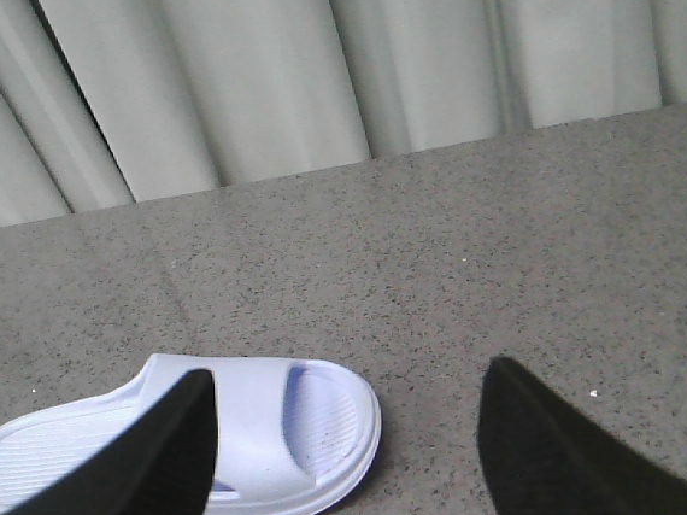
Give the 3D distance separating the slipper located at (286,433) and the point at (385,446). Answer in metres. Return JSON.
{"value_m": 0.058}
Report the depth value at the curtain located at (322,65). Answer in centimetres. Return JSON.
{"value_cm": 56.3}
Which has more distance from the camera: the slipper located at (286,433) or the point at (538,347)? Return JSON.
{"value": "point at (538,347)"}
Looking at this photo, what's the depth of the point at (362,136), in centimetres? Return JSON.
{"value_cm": 61.1}
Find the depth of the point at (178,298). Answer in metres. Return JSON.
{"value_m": 0.485}
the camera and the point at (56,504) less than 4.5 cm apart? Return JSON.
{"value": false}
